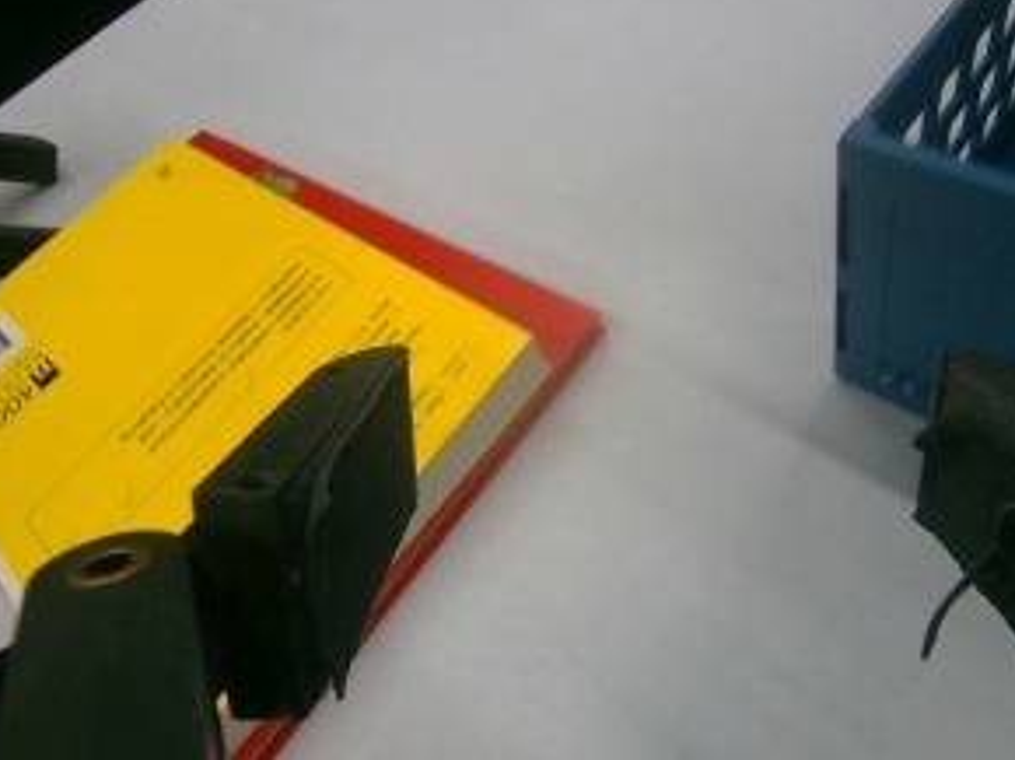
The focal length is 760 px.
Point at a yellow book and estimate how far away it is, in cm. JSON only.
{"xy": [120, 358], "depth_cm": 25.5}
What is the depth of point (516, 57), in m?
0.345
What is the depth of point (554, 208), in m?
0.285
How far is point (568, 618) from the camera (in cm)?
20.0
